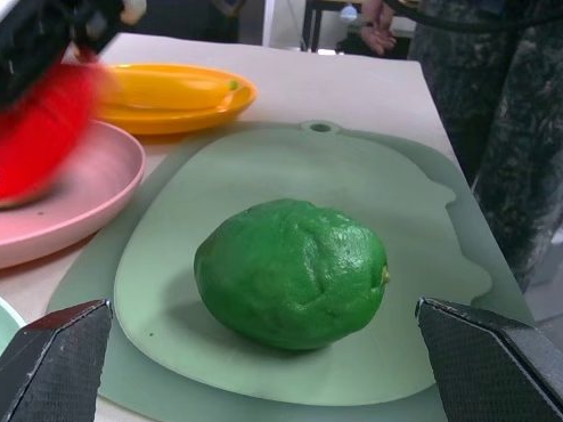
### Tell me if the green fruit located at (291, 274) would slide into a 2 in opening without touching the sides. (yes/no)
no

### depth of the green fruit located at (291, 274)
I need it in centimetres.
14.3 cm

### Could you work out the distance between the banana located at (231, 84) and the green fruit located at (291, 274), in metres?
0.340 m

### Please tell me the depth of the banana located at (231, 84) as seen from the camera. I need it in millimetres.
429 mm

